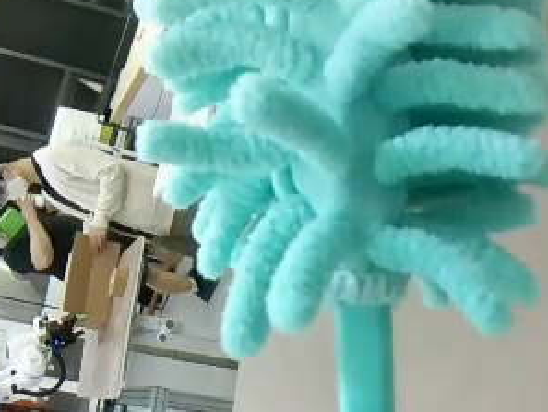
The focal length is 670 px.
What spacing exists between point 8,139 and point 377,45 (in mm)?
6924

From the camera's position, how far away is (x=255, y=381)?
1108 mm

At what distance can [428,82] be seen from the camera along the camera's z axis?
0.306 ft

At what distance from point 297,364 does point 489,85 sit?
91.2cm

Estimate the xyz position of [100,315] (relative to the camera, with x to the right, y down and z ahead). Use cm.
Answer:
(-69.1, 41.2, 254.9)

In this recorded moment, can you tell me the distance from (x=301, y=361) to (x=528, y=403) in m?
0.47

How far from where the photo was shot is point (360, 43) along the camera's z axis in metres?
0.09

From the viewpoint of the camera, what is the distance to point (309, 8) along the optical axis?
0.314 feet

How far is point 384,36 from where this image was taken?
0.09m

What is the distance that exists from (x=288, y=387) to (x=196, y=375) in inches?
94.20

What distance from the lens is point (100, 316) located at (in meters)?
2.55

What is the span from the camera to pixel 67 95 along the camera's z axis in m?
6.64

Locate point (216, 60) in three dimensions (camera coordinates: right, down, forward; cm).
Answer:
(-0.9, -2.2, 9.8)

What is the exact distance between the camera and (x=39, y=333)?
2.47 m

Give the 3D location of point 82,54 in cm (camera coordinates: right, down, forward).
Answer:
(-199.6, -159.4, 662.9)

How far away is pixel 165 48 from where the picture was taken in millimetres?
99
